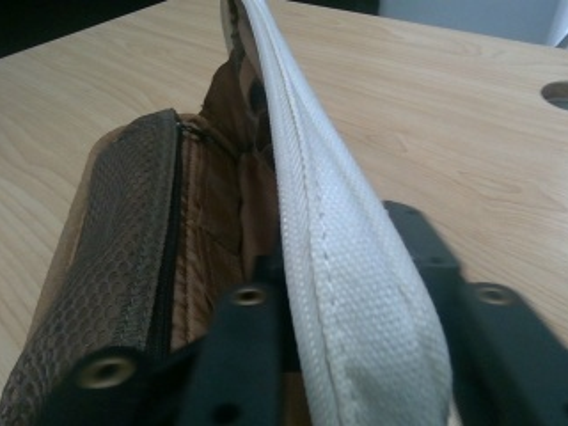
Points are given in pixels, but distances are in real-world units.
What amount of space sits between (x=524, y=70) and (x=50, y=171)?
38.4 centimetres

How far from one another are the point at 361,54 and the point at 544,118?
7.06 inches

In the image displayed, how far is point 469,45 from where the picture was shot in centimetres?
35.8

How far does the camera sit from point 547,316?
0.513ft

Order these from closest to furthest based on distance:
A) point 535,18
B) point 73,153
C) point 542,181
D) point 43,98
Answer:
point 542,181 → point 73,153 → point 43,98 → point 535,18

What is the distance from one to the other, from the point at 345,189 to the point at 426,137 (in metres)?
0.20

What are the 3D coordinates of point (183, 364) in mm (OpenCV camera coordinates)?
(-17, 25, 66)

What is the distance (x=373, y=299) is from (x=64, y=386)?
4.9cm

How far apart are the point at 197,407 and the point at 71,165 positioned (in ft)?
0.94

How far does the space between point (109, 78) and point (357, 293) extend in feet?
1.34

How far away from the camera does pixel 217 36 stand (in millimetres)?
454

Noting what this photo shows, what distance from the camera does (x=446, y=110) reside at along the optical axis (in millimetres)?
280

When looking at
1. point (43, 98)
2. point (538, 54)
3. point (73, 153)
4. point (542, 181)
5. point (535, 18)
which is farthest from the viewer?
point (535, 18)

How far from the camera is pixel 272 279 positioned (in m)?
0.08

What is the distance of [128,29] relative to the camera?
50.8 centimetres

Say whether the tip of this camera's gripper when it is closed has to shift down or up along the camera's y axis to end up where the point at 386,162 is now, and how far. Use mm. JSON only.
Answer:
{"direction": "up", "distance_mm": 39}

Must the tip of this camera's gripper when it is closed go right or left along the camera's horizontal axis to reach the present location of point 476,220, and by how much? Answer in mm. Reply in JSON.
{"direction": "right", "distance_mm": 86}

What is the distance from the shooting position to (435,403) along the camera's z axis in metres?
0.06

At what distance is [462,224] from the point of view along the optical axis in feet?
0.66

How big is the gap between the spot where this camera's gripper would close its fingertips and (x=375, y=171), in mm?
139

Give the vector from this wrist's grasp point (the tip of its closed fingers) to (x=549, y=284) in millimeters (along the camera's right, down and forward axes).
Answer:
(104, 27, 55)

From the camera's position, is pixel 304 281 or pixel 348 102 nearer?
pixel 304 281

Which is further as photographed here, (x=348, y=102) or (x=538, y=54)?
(x=538, y=54)

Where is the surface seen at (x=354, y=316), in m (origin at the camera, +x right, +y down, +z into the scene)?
(0.012, 0.018, 0.066)

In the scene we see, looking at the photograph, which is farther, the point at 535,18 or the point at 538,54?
the point at 535,18

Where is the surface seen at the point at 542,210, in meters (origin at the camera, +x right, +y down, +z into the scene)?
(0.141, -0.001, 0.198)

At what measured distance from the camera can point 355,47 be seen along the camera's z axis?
1.259 ft
